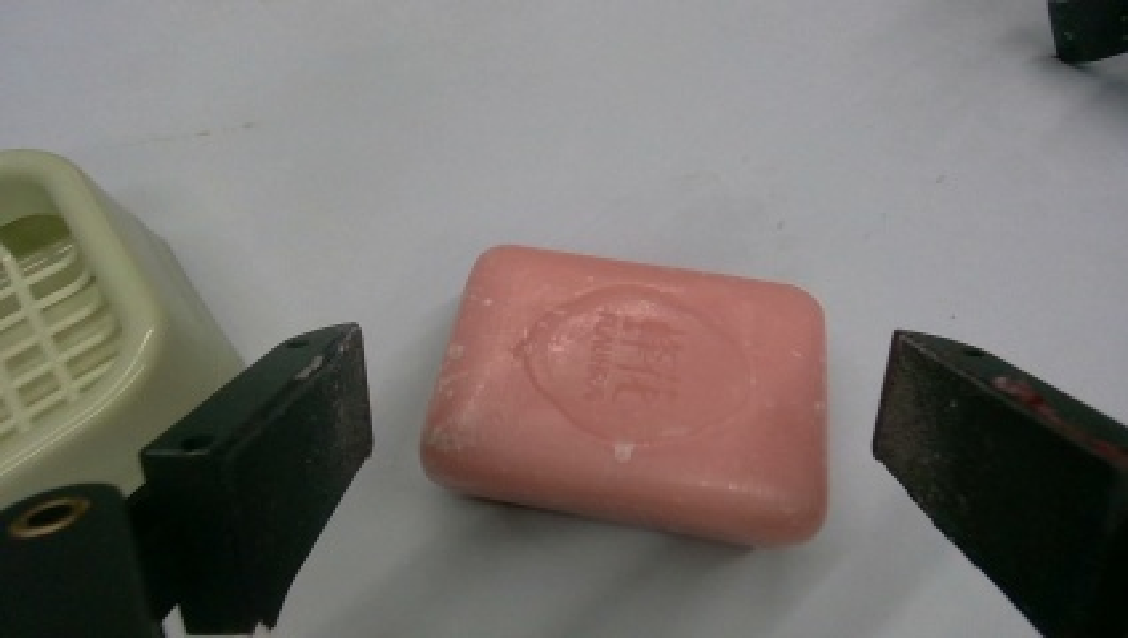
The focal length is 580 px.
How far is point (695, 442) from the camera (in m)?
0.104
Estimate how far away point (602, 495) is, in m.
0.103
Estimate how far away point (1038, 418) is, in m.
0.065
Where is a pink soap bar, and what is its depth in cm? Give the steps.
Position in the image: (629, 402)
Opposite edges: (445, 361), (823, 424)
Size in the image = √((823 - 445)² + (424 - 361)²) = 383 px
Real size ≈ 7.2 cm
Depth = focal length × real size / size in the image = 580 × 7.2 / 383 = 10.9 cm
